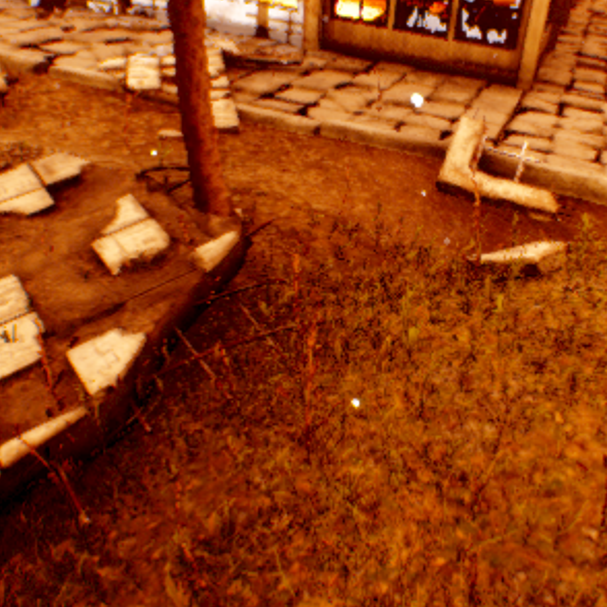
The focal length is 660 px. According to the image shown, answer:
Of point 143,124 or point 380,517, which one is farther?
point 143,124

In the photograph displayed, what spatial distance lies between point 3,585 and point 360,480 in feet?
6.26

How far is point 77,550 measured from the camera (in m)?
4.07

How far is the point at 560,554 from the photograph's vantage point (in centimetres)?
328

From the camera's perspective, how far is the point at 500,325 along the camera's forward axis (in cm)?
499

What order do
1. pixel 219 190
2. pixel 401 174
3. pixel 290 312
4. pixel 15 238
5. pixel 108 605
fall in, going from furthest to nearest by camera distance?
1. pixel 401 174
2. pixel 219 190
3. pixel 15 238
4. pixel 290 312
5. pixel 108 605

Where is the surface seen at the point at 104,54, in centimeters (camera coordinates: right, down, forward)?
(-372, -481, 1334)

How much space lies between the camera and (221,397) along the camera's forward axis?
487 centimetres

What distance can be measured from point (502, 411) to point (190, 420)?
211 centimetres

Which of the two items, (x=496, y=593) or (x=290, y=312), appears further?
(x=290, y=312)

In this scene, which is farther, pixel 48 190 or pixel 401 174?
pixel 401 174

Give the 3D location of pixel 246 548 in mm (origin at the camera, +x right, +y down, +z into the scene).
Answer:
(-271, 1289, 3632)

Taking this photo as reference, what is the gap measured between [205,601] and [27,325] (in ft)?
8.37

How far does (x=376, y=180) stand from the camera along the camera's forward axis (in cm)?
913

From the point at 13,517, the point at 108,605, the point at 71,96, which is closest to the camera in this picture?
the point at 108,605

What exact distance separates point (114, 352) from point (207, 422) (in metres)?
0.78

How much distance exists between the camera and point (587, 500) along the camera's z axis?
3.19m

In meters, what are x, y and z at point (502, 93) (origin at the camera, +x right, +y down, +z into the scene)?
(4.19, -4.39, 13.18)

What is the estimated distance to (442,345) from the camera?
187 inches

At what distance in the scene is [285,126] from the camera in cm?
1065

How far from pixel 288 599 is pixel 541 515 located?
1394mm

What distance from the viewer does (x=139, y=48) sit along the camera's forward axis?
14.1 m

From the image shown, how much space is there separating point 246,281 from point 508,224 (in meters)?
4.01
